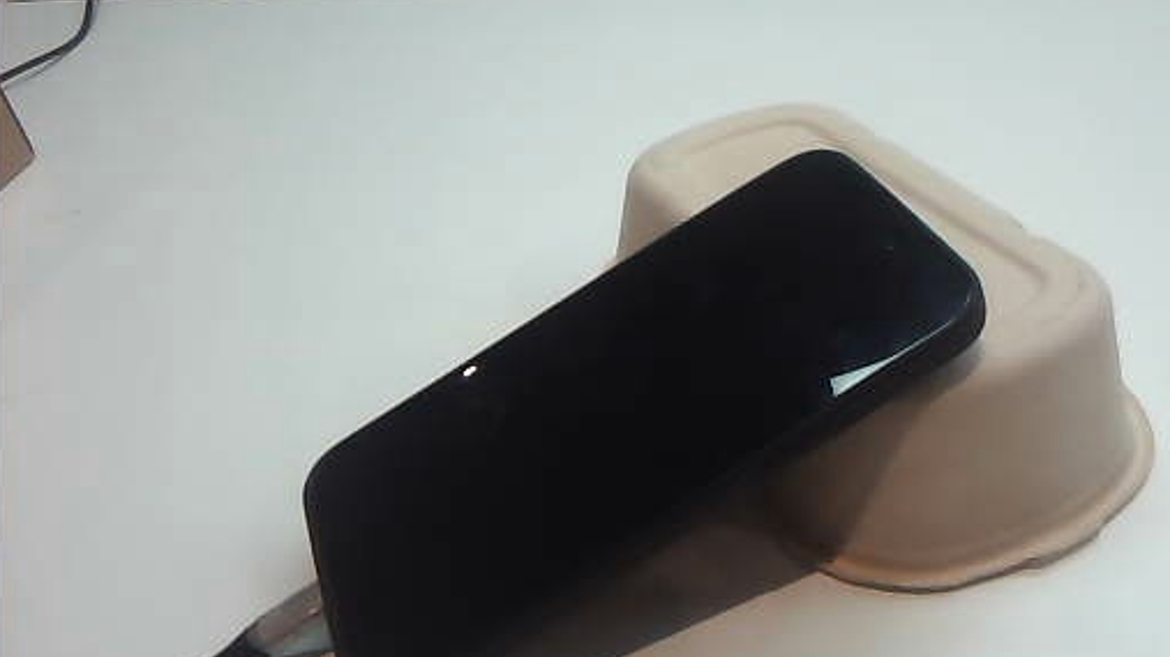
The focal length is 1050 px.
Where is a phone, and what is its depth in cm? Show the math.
Location: (492, 501)
Edges: (331, 628), (909, 210)
Span in the image = √((909 − 331)² + (628 − 210)²) = 713 px
True span ≈ 16.2 cm
Distance from the camera = focal length × true span ÷ span in the image = 1050 × 16.2 ÷ 713 = 23.9 cm
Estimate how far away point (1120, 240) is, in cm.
36.7
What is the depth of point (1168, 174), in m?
0.402
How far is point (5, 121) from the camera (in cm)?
44.8
